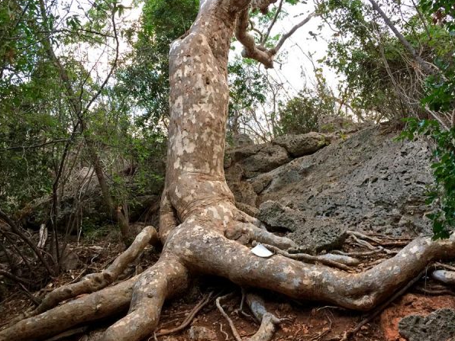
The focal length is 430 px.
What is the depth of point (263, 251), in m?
4.176
